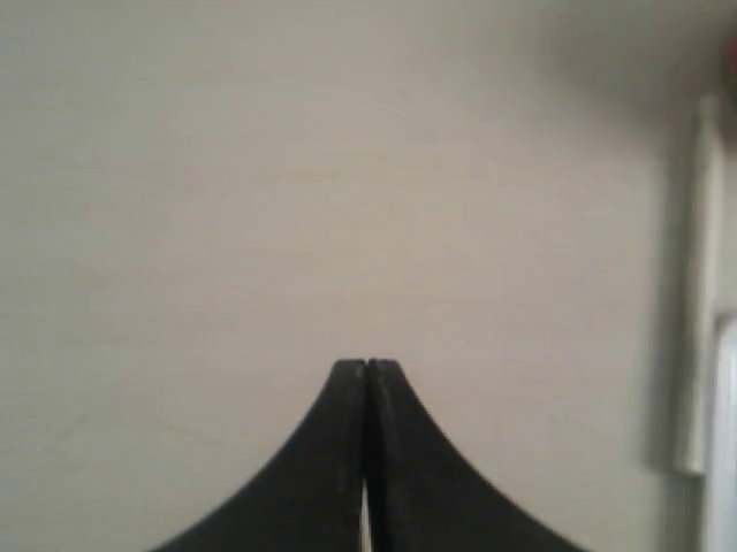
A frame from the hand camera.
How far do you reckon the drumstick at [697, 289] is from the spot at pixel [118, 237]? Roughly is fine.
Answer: approximately 33cm
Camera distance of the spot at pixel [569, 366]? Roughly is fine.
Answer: approximately 31cm
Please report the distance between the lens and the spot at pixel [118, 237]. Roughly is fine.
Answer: approximately 33cm
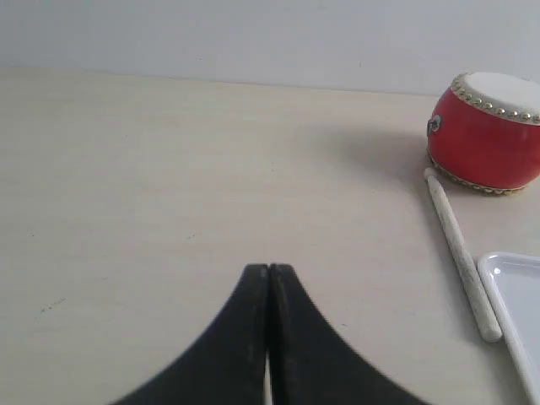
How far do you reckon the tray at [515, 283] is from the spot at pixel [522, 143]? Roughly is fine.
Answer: approximately 16cm
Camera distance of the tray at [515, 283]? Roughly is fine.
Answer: approximately 36cm
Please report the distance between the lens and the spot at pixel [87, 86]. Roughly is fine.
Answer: approximately 60cm
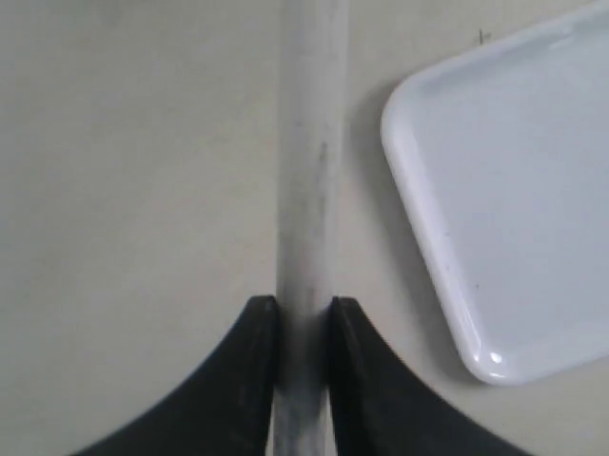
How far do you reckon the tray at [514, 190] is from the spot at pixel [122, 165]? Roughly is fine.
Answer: approximately 21cm
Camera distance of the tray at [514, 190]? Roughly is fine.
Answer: approximately 26cm
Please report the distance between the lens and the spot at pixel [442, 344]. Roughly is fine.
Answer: approximately 28cm
